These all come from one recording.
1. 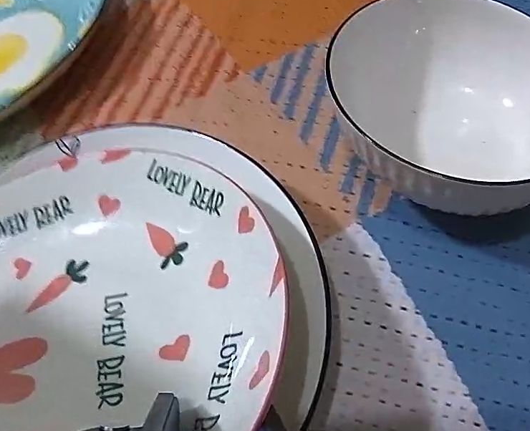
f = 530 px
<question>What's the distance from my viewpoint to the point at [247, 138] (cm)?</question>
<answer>approximately 27.9 cm</answer>
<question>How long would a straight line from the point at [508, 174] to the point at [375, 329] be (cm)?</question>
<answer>approximately 9.9 cm</answer>
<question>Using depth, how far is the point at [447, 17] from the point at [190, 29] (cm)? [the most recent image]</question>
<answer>approximately 17.1 cm</answer>
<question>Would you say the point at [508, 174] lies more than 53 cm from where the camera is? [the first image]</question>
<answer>no</answer>
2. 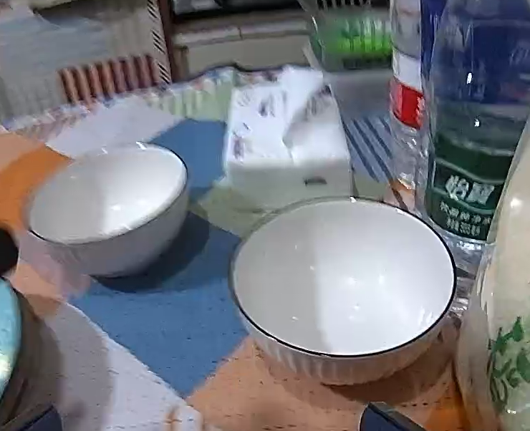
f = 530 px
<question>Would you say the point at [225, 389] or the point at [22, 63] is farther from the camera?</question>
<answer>the point at [22, 63]</answer>
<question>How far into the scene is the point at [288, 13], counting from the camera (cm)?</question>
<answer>approximately 135.3 cm</answer>
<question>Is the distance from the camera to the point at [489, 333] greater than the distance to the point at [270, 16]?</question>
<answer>no</answer>
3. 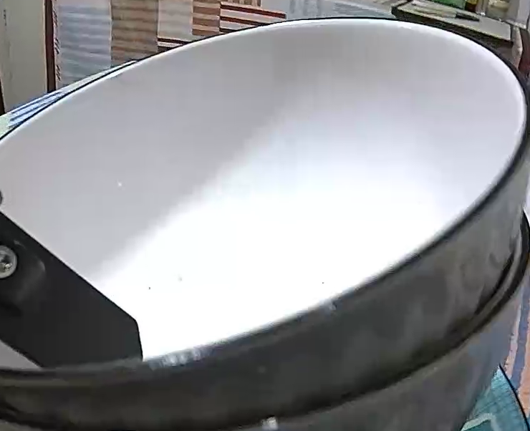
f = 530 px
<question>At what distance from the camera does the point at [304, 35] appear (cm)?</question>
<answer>approximately 13.4 cm</answer>
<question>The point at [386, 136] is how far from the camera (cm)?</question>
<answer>approximately 12.7 cm</answer>
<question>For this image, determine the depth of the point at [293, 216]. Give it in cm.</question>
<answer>approximately 14.1 cm</answer>
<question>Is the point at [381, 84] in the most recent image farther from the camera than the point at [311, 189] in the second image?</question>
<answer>no</answer>
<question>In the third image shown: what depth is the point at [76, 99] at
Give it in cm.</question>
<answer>approximately 13.4 cm</answer>
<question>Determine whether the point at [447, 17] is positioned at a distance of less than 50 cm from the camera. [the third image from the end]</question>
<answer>yes</answer>
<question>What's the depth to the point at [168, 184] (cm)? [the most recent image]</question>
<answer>approximately 14.5 cm</answer>
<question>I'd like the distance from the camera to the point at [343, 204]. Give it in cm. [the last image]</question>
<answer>approximately 13.5 cm</answer>
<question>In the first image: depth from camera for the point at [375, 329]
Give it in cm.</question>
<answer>approximately 21.5 cm</answer>
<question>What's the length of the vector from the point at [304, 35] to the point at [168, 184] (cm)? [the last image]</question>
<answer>approximately 5.5 cm</answer>
